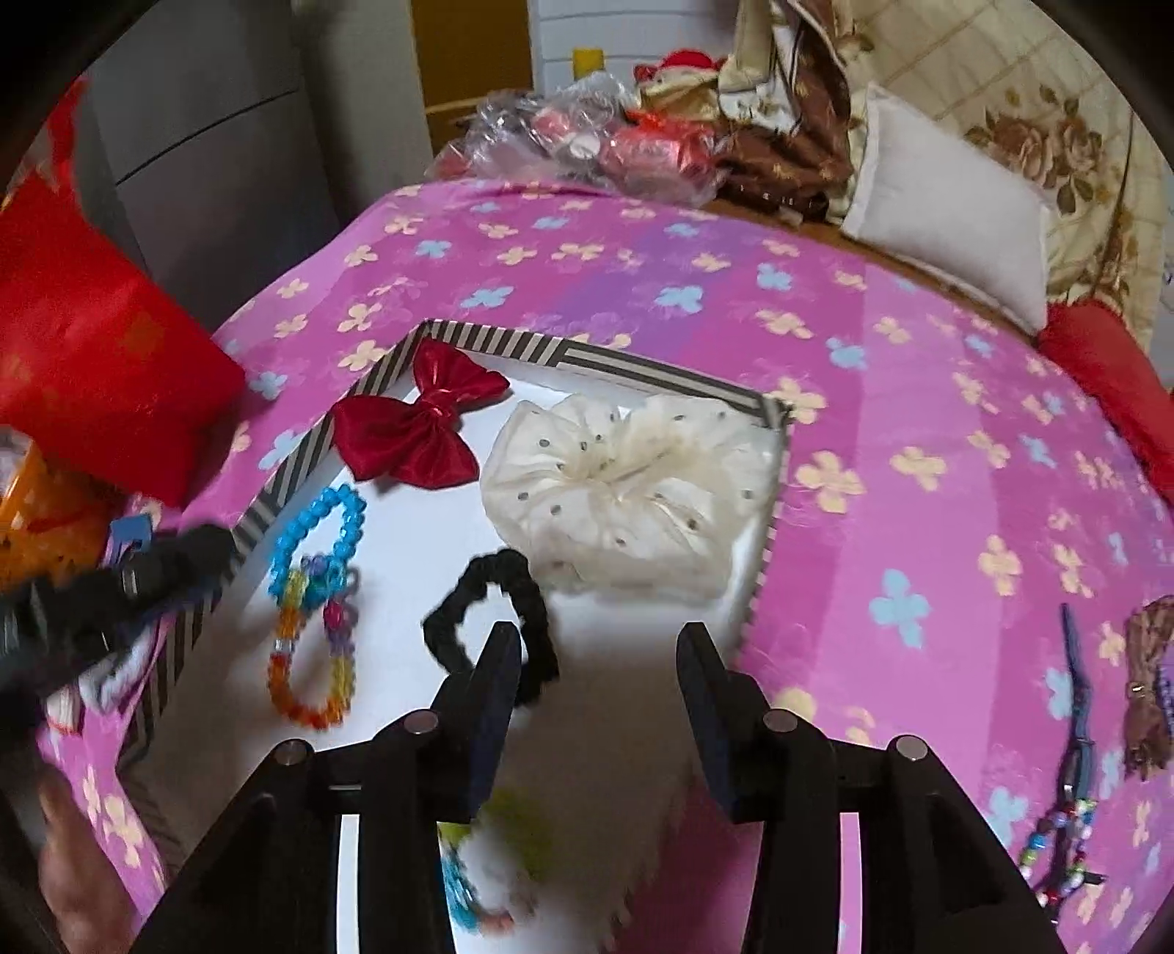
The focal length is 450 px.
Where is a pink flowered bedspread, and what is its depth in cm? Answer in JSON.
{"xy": [960, 492], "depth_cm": 21.5}
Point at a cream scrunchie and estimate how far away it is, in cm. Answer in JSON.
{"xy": [646, 498], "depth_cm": 17.4}
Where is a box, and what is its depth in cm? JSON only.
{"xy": [596, 763], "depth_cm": 15.2}
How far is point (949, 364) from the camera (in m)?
0.289
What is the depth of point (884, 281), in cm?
36.9
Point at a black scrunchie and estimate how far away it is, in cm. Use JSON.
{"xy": [503, 568], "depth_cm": 19.0}
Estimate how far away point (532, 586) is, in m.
0.184
